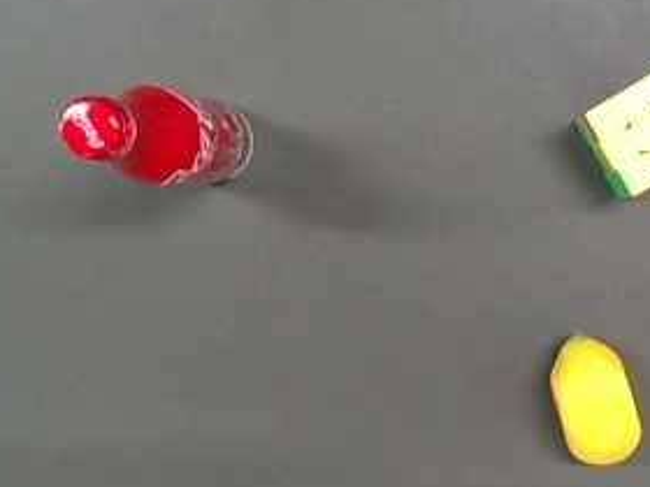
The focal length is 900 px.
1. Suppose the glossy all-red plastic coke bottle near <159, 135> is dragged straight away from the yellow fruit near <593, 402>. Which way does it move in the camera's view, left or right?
left
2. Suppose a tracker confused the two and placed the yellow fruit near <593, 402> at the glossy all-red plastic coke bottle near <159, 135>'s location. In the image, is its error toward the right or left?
left
